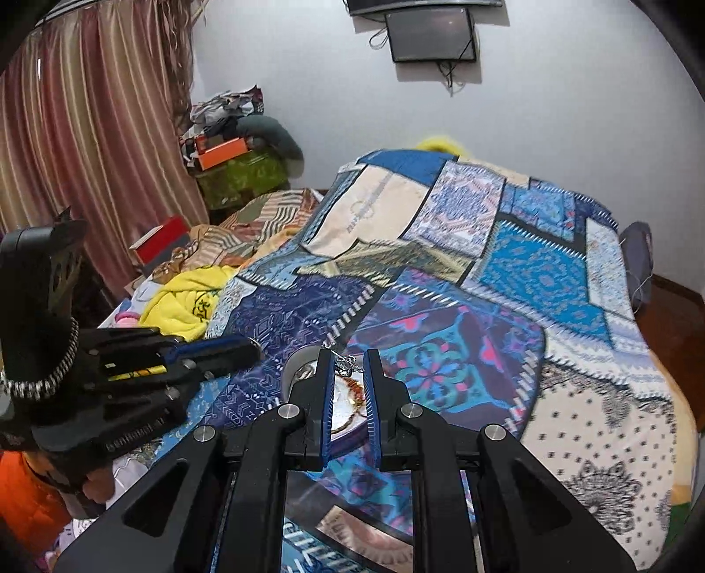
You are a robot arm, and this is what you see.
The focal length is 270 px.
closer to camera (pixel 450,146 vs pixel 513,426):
pixel 513,426
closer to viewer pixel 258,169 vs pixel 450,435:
pixel 450,435
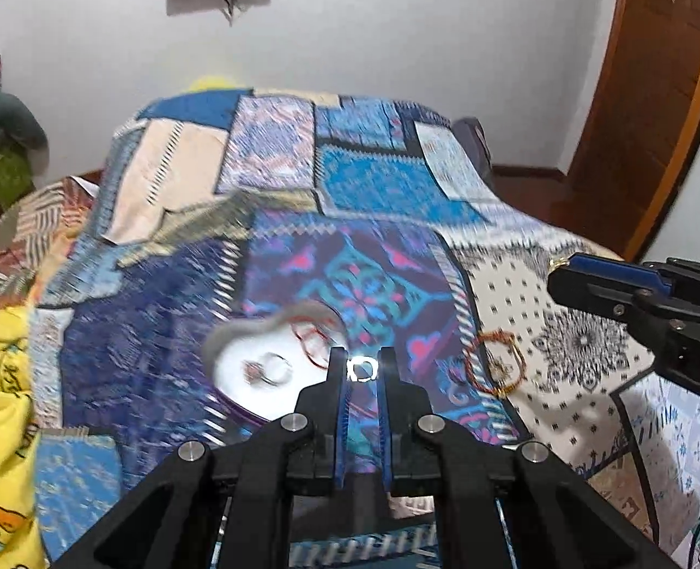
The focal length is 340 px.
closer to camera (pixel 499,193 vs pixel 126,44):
pixel 126,44
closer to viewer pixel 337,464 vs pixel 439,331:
pixel 337,464
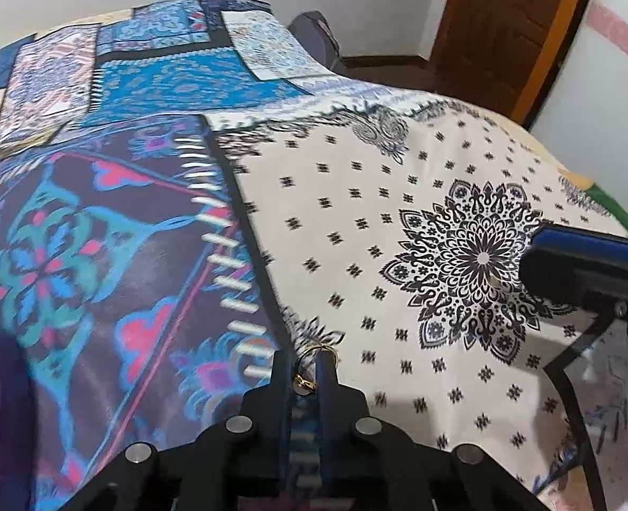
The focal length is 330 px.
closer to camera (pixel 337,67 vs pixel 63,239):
pixel 63,239
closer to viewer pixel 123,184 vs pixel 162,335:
pixel 162,335
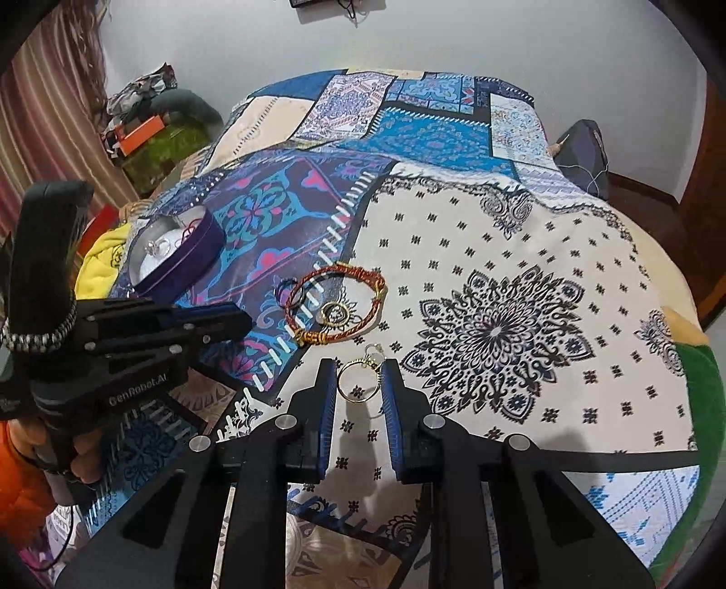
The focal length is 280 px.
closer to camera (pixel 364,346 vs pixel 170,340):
pixel 170,340
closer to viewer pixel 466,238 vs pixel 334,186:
pixel 466,238
